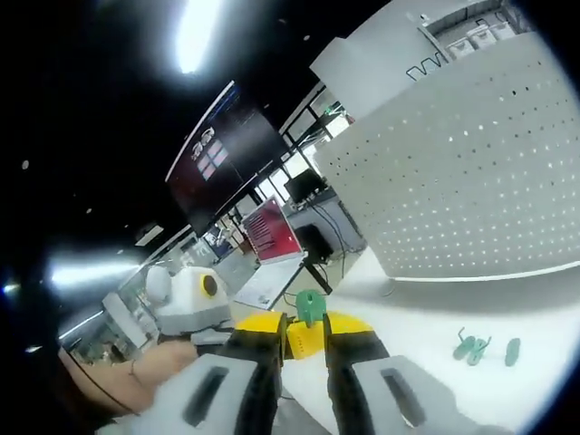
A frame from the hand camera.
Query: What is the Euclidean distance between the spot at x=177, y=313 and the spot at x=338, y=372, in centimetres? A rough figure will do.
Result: 14
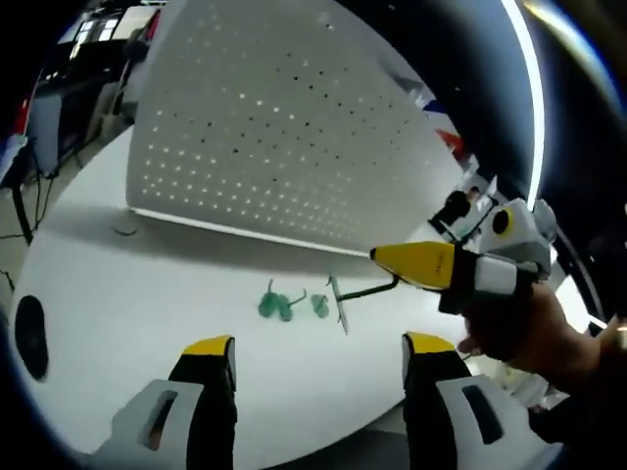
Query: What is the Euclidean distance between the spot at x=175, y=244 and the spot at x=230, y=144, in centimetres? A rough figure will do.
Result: 18
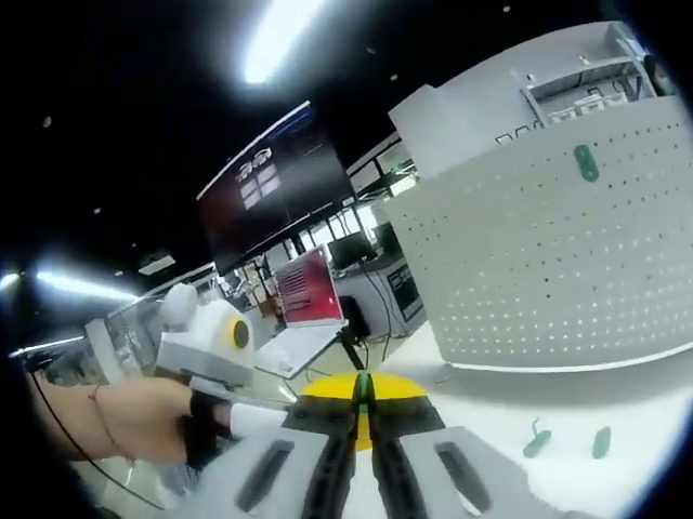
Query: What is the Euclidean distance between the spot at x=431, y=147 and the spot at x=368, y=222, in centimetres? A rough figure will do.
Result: 245
